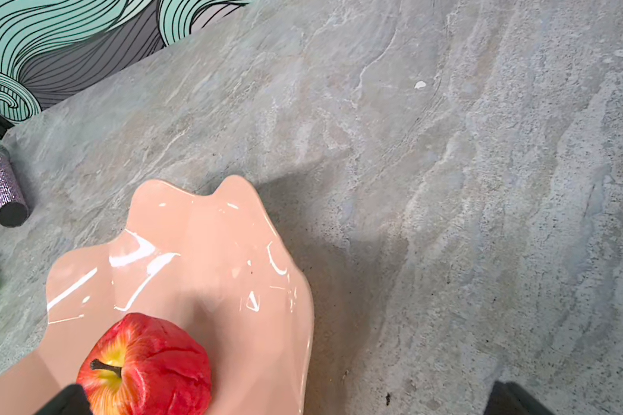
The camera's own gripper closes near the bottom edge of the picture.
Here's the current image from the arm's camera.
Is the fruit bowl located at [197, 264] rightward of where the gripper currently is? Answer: No.
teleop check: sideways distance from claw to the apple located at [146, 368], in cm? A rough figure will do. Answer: Roughly 7 centimeters left for the apple located at [146, 368].
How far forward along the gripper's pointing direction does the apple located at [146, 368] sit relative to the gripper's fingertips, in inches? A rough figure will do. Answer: 4 inches ahead.
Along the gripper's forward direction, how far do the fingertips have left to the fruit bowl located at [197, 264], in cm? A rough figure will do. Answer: It's 18 centimeters.
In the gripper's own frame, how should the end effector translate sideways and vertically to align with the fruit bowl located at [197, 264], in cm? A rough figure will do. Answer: In the gripper frame, pointing the fingers straight at the fruit bowl located at [197, 264] calls for a shift of 6 centimeters left and 11 centimeters down.
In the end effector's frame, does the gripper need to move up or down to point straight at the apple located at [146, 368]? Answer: To aim directly at the apple located at [146, 368], the end effector must shift, in its own frame, down.
